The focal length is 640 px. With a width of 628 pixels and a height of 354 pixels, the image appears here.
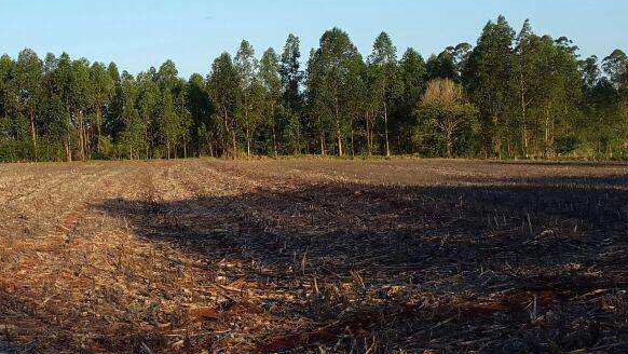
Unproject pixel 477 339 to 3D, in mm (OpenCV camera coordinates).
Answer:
(1359, 1384, 5959)

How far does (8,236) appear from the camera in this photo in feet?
38.4

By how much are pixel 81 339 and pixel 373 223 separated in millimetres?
8430

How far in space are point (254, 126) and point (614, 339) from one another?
71208mm

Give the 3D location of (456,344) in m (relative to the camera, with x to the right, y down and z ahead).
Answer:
(1.17, 1.41, 5.85)

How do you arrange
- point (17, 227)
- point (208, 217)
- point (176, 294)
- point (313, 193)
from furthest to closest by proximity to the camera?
point (313, 193) → point (208, 217) → point (17, 227) → point (176, 294)

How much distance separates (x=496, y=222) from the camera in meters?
13.1

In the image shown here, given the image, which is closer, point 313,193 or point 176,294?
point 176,294

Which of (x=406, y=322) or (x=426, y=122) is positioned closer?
(x=406, y=322)

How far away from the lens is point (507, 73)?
62.7 meters

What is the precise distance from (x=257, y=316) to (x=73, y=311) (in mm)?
2124

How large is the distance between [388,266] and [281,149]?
229 ft

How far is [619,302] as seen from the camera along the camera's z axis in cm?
668

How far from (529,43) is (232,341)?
60540mm

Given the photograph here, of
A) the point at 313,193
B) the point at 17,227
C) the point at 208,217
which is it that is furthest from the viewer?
the point at 313,193

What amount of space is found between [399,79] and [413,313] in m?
70.0

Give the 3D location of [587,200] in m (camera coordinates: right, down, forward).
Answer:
(7.12, 0.55, 18.67)

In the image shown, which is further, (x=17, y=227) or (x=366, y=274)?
(x=17, y=227)

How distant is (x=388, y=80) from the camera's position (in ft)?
246

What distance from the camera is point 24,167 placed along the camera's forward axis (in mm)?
51977

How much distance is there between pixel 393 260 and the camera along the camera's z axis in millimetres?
9946

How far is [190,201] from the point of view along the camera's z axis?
20.6m

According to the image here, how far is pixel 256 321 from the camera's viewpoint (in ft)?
23.2
